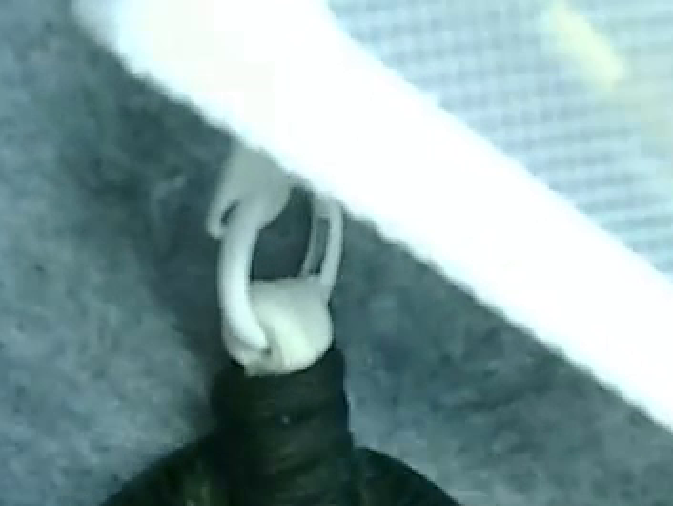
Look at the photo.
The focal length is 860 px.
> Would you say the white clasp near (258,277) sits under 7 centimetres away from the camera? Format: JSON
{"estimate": false}
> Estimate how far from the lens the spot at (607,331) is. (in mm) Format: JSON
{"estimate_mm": 111}
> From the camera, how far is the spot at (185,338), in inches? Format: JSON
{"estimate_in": 4.4}
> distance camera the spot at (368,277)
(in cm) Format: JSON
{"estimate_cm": 11.0}
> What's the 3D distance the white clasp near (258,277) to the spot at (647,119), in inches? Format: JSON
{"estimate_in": 2.0}
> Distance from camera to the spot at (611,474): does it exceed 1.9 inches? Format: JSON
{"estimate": true}
